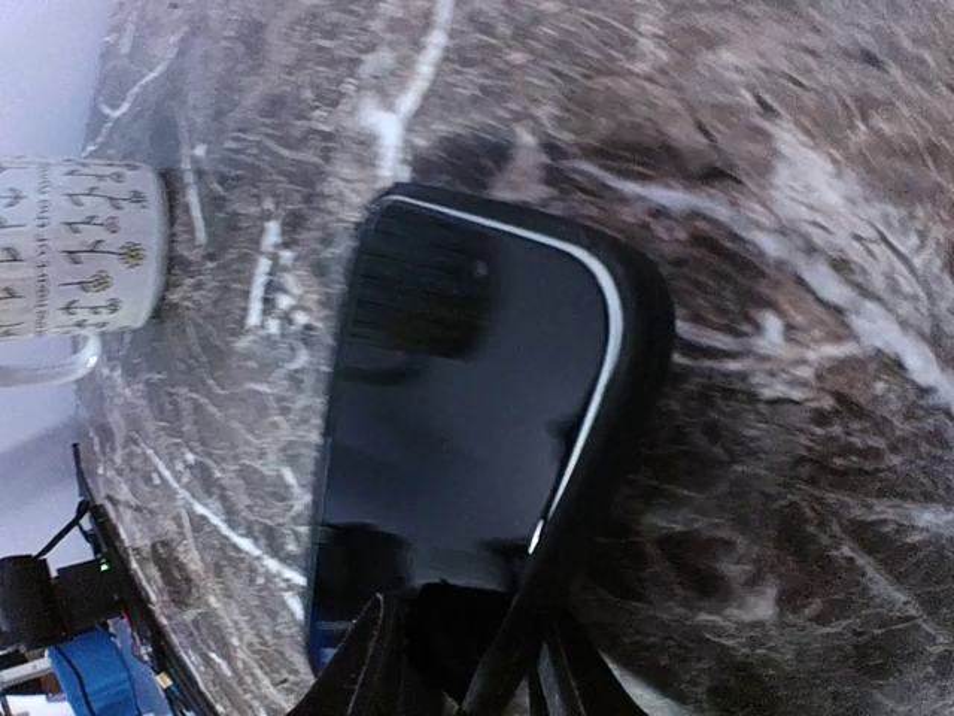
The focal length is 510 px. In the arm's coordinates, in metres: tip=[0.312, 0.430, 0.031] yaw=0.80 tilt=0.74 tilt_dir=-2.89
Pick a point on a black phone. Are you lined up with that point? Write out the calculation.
Black phone: at (462, 418)
Where the gripper would land if lowered straight down: (464, 619)
Offset right in the picture ≈ 0.003 m
Offset up in the picture ≈ 0.043 m
Picture right, in the arm's axes = (cos(yaw), sin(yaw)) = (cos(0.80), sin(0.80)) = (0.697, 0.717)
Picture up, in the arm's axes = (-sin(yaw), cos(yaw)) = (-0.717, 0.697)
Move = offset right * picture right + offset up * picture up = 0.003 * (0.697, 0.717) + 0.043 * (-0.717, 0.697) = (-0.029, 0.032) m
New position = tip + move = (0.312, 0.430) + (-0.029, 0.032) = (0.283, 0.462) m
Distance to move = sqrt((-0.029)^2 + 0.032^2) = 0.043 m
Lined up (within 0.02 m)? 0.043 >= 0.02, so no
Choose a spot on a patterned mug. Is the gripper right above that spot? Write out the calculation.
Patterned mug: at (75, 246)
Where the gripper would land if lowered straight down: (464, 619)
Offset right in the picture ≈ -0.180 m
Offset up in the picture ≈ 0.094 m
Picture right, in the arm's axes = (cos(yaw), sin(yaw)) = (cos(0.80), sin(0.80)) = (0.697, 0.717)
Picture up, in the arm's axes = (-sin(yaw), cos(yaw)) = (-0.717, 0.697)
Move = offset right * picture right + offset up * picture up = -0.180 * (0.697, 0.717) + 0.094 * (-0.717, 0.697) = (-0.193, -0.064) m
New position = tip + move = (0.312, 0.430) + (-0.193, -0.064) = (0.119, 0.366) m
Distance to move = sqrt((-0.193)^2 + (-0.064)^2) = 0.203 m
Lined up (within 0.02 m)? 0.203 >= 0.02, so no
